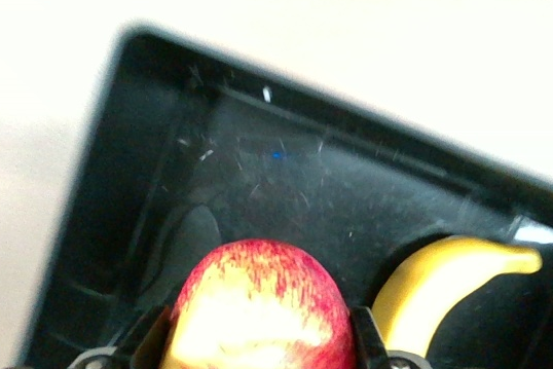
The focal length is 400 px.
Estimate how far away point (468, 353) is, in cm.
28.5
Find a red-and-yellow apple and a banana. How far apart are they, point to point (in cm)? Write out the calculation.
Red-and-yellow apple: at (261, 336), depth ≈ 11.3 cm
Banana: at (445, 274), depth ≈ 24.3 cm
Gap in the image plane ≈ 10.6 cm
Depth gap = 24.3 - 11.3 = 13.0 cm
Total distance = √(gap in the image plane² + depth gap²) = √(10.6² + 13.0²) = 16.8 cm
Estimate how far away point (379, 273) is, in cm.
28.2
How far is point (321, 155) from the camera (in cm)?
27.2
